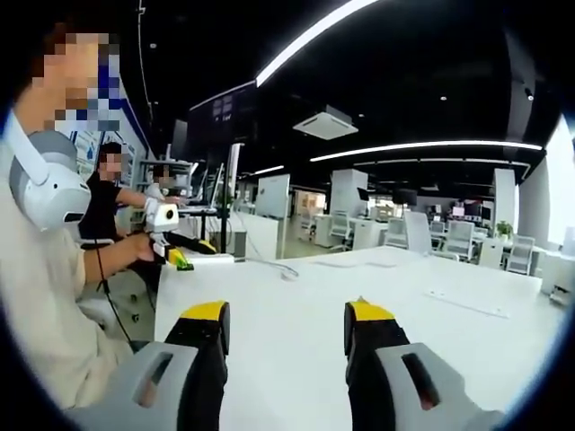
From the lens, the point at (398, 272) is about 22.8 inches away.
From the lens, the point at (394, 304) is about 13.8 inches away.
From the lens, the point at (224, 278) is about 17.5 inches away.
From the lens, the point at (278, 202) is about 103.6 inches away.
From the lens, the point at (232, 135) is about 36.4 inches away.
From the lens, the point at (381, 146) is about 146.8 inches away.
